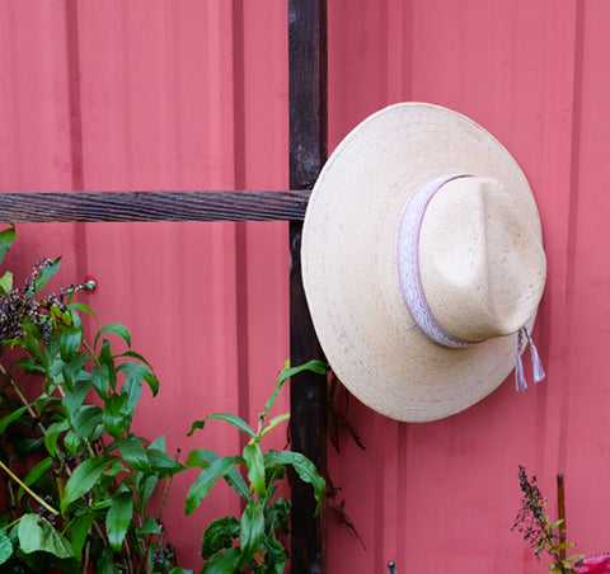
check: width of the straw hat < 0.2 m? No
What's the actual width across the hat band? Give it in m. 0.023 m
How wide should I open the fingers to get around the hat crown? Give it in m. 0.178 m
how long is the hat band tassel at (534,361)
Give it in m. 0.072 m
